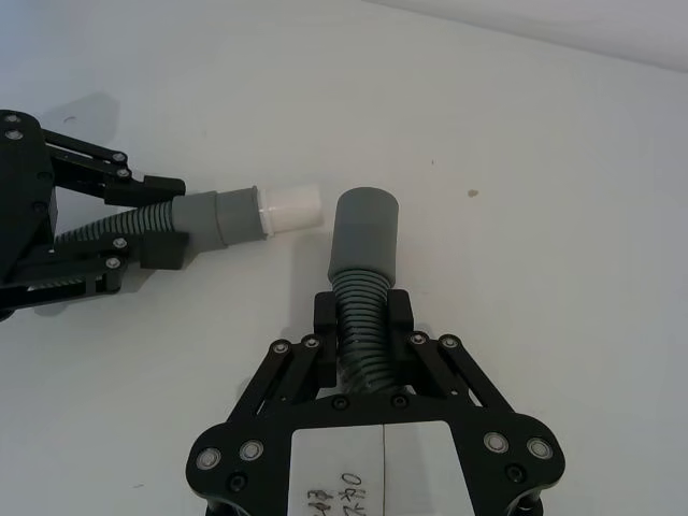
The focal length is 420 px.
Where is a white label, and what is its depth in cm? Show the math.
Pixel: (381, 474)
Edges: (290, 468), (460, 468)
Size in pixels = 460 - 290 = 170 px
True size ≈ 3.9 cm
Depth = focal length × true size / size in pixels = 420 × 3.9 / 170 = 9.6 cm
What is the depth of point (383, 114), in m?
0.212
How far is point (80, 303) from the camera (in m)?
0.167
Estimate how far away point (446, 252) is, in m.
0.169
